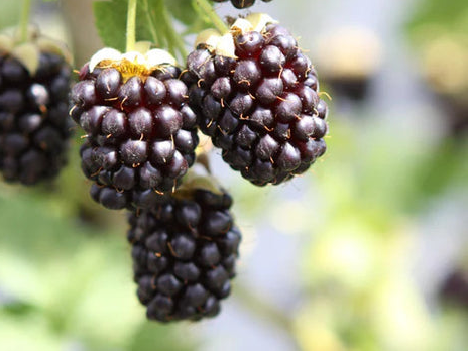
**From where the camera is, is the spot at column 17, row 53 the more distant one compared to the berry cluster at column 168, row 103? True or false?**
True

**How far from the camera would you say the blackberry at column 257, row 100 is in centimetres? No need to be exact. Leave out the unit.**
21

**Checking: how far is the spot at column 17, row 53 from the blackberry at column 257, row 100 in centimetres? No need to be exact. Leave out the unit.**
7

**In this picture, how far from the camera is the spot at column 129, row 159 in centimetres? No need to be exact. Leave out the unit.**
20

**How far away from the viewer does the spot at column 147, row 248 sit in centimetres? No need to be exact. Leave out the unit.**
23

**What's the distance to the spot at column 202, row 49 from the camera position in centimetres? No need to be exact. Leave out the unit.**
21

